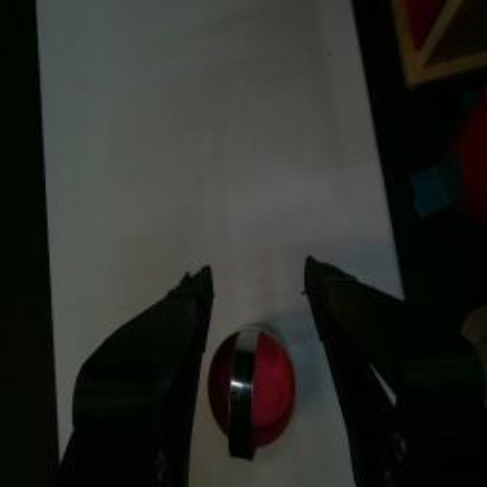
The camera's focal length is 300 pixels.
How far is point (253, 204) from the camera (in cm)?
21.0
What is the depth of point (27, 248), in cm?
23.3
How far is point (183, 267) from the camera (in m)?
0.214
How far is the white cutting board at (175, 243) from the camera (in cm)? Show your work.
Physical size: about 24.9 cm
Edge pixels: (50, 250), (390, 233)
Apparent size = sqrt((390 - 50)^2 + (250 - 233)^2) = 340 px
Depth = focal length * physical size / apparent size = 300 * 24.9 / 340 = 22.0 cm
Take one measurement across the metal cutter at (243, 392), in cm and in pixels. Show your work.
Physical size: about 5.2 cm
Edge pixels: (208, 392), (293, 392)
Apparent size = 293 - 208 = 85 px
